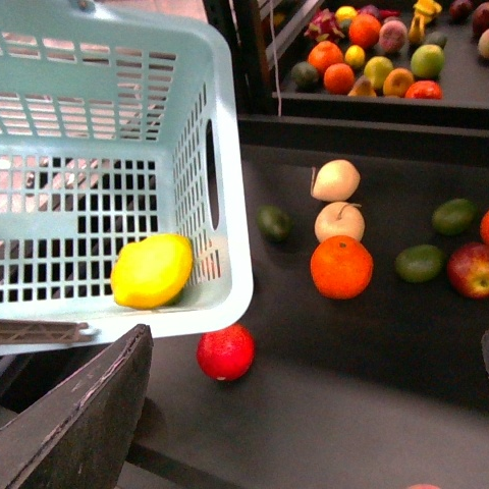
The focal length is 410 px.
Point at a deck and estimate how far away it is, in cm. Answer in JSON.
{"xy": [364, 406], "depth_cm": 52.5}
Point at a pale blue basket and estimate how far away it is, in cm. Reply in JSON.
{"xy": [77, 123], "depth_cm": 44.8}
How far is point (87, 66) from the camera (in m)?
0.373
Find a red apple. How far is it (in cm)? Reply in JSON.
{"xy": [226, 352], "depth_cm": 50.2}
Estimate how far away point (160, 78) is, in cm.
41.1
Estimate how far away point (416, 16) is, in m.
0.997
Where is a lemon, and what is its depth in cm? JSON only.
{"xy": [152, 269], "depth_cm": 40.9}
